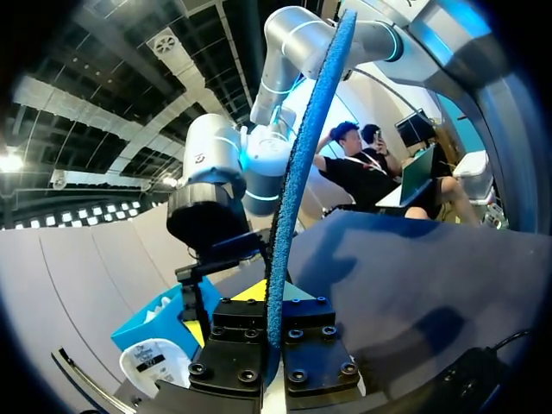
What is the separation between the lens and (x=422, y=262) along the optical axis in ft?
0.72

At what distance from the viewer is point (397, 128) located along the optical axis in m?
1.86

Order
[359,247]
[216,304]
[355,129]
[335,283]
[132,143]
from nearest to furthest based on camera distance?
1. [335,283]
2. [359,247]
3. [216,304]
4. [355,129]
5. [132,143]

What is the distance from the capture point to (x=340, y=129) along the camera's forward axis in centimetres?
128.3

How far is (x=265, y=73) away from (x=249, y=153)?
26.0cm

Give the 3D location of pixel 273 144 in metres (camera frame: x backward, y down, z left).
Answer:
(-0.322, -0.123, 0.001)

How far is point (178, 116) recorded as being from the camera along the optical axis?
4.06 meters

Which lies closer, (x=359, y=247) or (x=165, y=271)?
(x=359, y=247)

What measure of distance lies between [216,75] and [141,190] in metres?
4.99

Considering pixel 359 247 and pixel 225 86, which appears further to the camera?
pixel 225 86

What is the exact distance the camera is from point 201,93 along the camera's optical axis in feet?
12.34

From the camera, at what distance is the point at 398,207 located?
811mm

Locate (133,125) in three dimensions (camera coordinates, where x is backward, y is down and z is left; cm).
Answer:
(-310.7, -210.5, 346.3)

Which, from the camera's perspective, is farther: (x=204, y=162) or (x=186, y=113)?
(x=186, y=113)

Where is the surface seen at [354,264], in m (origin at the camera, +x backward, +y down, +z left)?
(-0.372, 0.120, -0.182)

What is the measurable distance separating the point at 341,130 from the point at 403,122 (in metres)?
1.29

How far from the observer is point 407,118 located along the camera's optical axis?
159.7 cm

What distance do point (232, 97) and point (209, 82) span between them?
114.9 centimetres

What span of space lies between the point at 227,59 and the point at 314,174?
387.3cm

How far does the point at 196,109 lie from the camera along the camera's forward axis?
438.1 centimetres

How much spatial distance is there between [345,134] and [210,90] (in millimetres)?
4321

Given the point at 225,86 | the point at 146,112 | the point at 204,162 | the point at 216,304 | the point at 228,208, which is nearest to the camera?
the point at 228,208

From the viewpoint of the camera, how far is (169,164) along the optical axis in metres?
5.70
